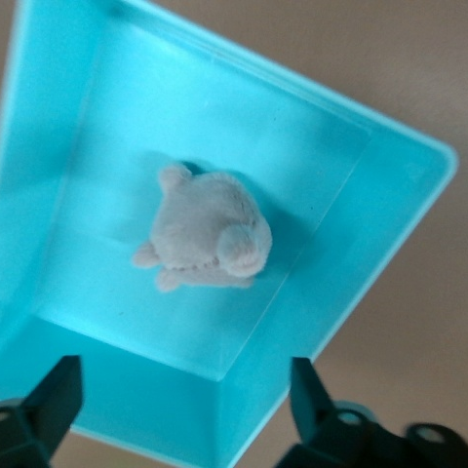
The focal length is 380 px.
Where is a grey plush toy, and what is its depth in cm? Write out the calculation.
Location: (205, 241)
Edges: (155, 219), (268, 255)
Span in pixels = √((268 - 155)² + (255 - 219)²) = 119 px
Actual span ≈ 9.0 cm
Distance from the camera = focal length × actual span / span in pixels = 380 × 9.0 / 119 = 28.7 cm
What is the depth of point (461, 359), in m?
0.390
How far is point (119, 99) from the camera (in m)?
0.294
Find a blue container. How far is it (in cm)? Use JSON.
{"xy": [21, 194], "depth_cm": 26.5}
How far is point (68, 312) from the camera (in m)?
0.389
